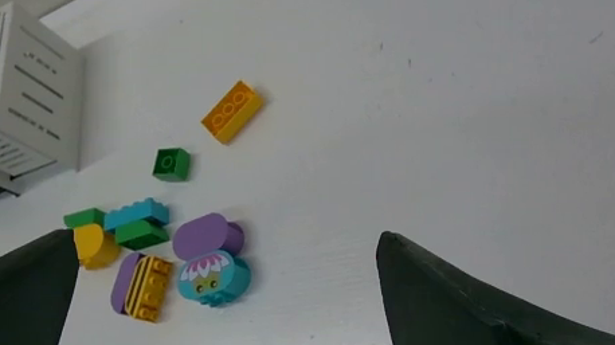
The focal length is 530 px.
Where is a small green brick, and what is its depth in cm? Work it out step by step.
Position in the image: (169, 164)
Endpoints: (155, 165), (191, 165)
Span in the image = 191 − 155 = 36 px
Real span ≈ 4.0 cm
Depth = focal length × real span / span in the image = 530 × 4.0 / 36 = 58.9 cm
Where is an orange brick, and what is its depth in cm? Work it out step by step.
Position in the image: (234, 110)
Endpoints: (212, 134), (254, 89)
Span in the image = √((254 − 212)² + (134 − 89)²) = 62 px
Real span ≈ 6.6 cm
Depth = focal length × real span / span in the image = 530 × 6.6 / 62 = 56.4 cm
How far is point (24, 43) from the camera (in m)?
0.653
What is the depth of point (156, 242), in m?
0.560
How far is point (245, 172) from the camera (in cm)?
54.4
